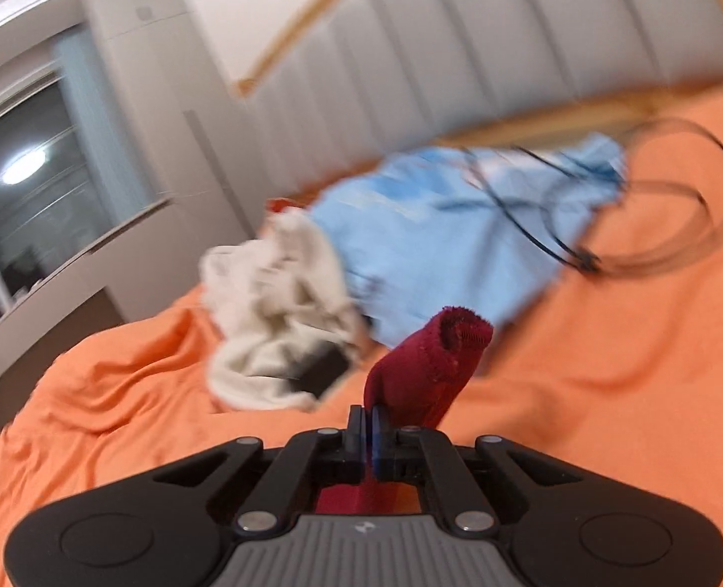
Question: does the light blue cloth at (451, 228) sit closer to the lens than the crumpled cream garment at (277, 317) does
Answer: Yep

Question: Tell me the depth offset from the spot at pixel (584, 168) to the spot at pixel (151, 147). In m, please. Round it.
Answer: 1.12m

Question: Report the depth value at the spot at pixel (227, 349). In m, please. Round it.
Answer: 0.45m

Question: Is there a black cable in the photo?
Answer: Yes, there is.

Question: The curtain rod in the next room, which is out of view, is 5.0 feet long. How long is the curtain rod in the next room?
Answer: 5.0 feet

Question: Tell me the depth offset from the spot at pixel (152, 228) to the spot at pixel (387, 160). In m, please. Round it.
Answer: -0.65m

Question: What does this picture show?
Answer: A tilted view from above a black gripper holding a dark red piece of fabric over an orange-covered surface, with a cream cloth, a light blue item and a loop of black cable behind it.

